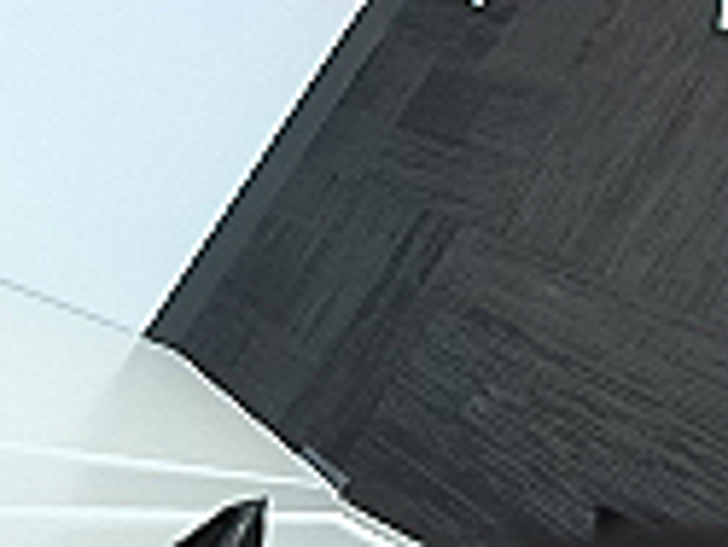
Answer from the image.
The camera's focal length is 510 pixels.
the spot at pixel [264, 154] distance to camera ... 1.219 meters.
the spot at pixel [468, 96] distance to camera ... 1.130 meters.
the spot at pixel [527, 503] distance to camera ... 0.768 meters.
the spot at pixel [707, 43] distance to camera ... 0.930 meters.
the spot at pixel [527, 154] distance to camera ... 1.005 meters.
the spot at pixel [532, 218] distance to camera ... 0.946 meters.
